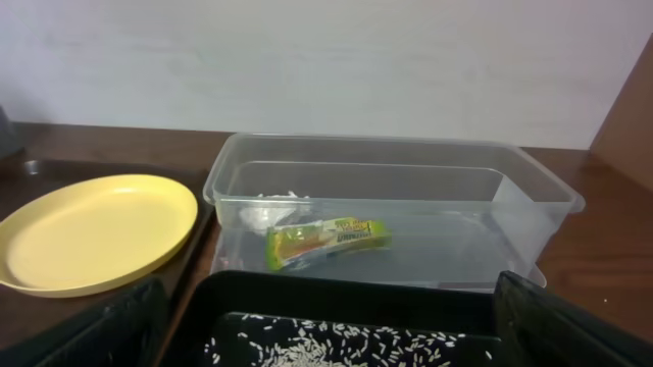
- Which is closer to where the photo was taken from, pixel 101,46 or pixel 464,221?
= pixel 464,221
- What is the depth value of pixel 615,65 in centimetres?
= 55.6
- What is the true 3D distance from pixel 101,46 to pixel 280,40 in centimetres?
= 28.9
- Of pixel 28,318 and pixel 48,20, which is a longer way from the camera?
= pixel 48,20
